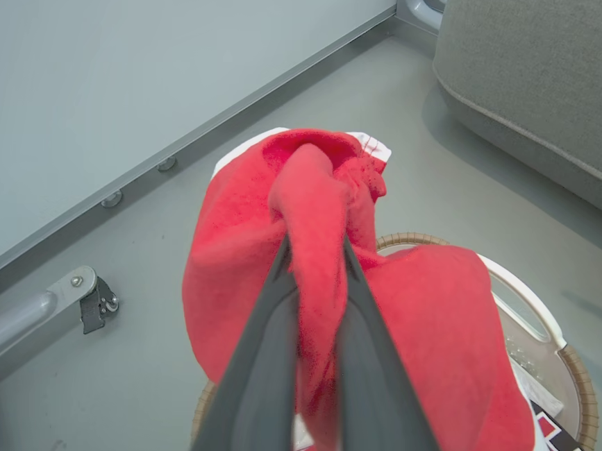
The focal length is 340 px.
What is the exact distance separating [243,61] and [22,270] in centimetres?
51.7

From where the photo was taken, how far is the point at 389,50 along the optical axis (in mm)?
696

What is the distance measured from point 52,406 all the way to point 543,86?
0.737 metres

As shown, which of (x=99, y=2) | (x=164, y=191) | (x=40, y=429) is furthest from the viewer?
(x=164, y=191)

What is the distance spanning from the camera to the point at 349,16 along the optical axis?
1.951 feet

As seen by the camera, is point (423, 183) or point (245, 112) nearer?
point (423, 183)

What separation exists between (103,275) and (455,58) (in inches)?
24.07

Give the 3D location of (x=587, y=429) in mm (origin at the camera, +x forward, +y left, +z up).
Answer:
(241, -213, -153)

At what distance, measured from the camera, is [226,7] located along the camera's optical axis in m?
0.452

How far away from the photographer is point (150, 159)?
0.541m

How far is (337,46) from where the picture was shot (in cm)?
62.8

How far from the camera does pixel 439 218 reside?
500 millimetres

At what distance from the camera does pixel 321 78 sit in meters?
0.686

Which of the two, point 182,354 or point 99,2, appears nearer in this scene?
point 99,2

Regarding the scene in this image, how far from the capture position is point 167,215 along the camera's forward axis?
1.905 feet

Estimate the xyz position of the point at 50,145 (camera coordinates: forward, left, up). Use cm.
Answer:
(43.1, 32.7, 10.5)

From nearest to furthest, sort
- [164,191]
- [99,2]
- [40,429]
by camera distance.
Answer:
1. [99,2]
2. [40,429]
3. [164,191]

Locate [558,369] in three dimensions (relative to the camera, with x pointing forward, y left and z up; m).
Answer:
(0.273, -0.214, -0.120)

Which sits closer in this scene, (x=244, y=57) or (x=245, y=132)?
(x=244, y=57)

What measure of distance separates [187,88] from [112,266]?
309 millimetres

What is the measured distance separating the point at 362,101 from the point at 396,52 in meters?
0.160

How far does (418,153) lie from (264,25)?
32.3cm

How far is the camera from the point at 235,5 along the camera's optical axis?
458 mm
